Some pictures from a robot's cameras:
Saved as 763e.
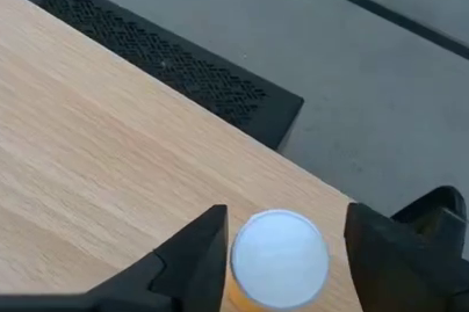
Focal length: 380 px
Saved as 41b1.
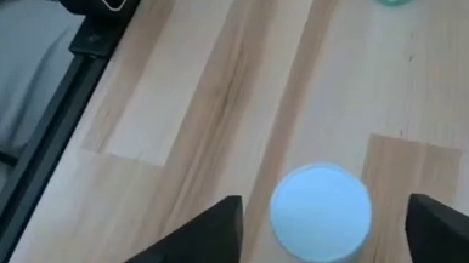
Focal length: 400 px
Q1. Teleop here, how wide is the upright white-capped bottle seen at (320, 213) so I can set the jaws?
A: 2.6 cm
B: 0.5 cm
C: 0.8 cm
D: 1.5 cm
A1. A

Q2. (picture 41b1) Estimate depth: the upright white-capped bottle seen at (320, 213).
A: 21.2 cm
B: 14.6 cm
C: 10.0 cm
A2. C

